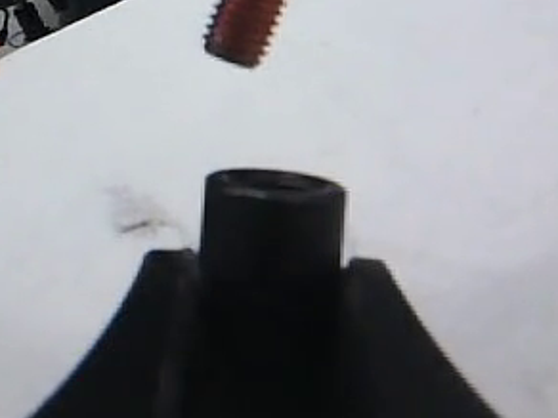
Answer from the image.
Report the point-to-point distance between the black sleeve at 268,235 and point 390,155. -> 330 mm
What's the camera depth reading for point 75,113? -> 565 mm
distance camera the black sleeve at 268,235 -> 107 mm
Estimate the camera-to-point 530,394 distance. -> 316 mm
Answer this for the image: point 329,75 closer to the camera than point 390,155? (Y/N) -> N
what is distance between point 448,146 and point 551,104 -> 50 mm
